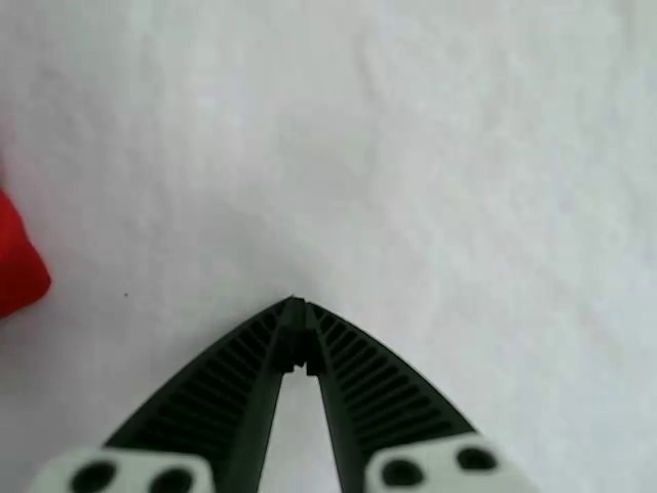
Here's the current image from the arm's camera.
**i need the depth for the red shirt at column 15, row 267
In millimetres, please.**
Depth: 127mm.

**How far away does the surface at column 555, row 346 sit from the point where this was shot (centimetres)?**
Around 12.5cm.

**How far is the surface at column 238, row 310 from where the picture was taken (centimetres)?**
The surface at column 238, row 310 sits about 13.0cm away.

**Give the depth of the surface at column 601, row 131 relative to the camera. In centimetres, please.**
11.5cm, roughly.

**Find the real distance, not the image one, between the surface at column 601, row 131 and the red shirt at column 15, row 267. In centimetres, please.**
I'd say 15.7cm.

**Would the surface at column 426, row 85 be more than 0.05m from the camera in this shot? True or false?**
true

